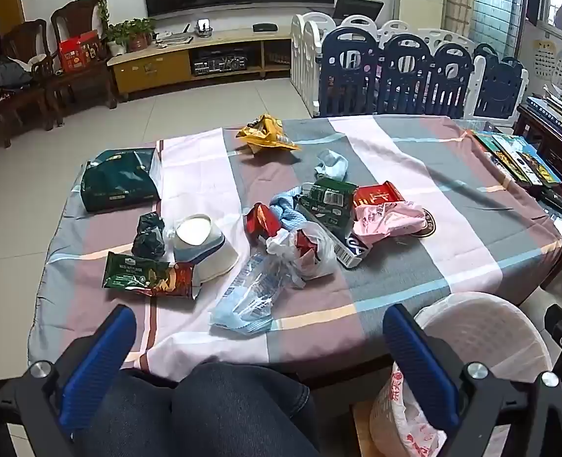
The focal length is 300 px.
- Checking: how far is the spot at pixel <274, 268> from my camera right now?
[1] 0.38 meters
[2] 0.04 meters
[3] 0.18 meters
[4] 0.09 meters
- [1] 0.38 meters
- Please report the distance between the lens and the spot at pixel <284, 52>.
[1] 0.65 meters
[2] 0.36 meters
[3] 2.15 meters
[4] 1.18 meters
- [3] 2.15 meters
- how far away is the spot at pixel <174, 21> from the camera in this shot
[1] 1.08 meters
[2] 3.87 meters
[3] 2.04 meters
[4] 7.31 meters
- [3] 2.04 meters
